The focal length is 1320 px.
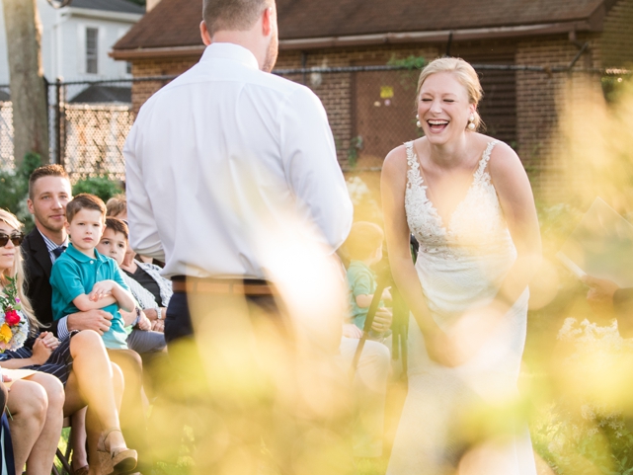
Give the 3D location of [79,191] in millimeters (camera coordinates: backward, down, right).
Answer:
(-16606, -586, -2995)

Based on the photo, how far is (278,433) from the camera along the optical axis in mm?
3968

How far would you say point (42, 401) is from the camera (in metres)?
6.43

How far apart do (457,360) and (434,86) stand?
1095 mm

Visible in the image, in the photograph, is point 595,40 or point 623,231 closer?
point 623,231

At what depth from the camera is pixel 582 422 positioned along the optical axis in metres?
6.61

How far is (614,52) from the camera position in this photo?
2360cm

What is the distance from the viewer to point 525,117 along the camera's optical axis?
22.4 m

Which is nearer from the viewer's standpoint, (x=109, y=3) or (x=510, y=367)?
(x=510, y=367)

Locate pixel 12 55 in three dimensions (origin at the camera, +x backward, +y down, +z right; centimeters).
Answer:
(-1743, -242, -406)

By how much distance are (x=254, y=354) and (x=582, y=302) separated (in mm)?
3553

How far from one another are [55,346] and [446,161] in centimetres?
276

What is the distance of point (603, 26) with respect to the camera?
2275 centimetres

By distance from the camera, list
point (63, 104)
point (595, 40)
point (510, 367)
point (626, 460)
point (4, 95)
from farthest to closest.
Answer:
point (4, 95), point (595, 40), point (63, 104), point (626, 460), point (510, 367)

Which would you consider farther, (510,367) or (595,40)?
(595,40)

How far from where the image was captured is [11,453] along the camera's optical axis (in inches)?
248

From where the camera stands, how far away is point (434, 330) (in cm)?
515

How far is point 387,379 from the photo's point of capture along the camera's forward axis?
24.0ft

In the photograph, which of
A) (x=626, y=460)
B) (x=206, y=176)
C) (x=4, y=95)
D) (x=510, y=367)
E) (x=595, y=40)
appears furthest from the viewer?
(x=4, y=95)

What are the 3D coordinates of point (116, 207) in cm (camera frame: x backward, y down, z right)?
(-836, -19, -127)

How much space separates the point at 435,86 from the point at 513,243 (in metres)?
0.71

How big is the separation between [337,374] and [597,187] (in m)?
11.5

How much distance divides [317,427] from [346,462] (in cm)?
16
